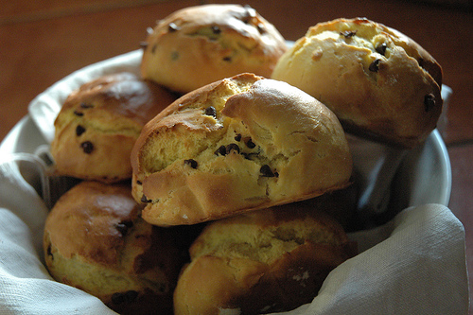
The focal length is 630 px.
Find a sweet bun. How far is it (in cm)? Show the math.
Position in the image: (237, 151)
Edge pixels: (133, 172), (343, 132)
Apparent span = √((343 − 133)² + (172 − 132)²) = 214 px
Physical span ≈ 10.0 cm
Distance from the camera = focal length × physical span ÷ apparent span = 630 × 10.0 ÷ 214 = 29.4 cm
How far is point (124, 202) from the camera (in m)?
0.354
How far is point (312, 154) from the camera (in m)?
0.286
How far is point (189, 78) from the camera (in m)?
0.377
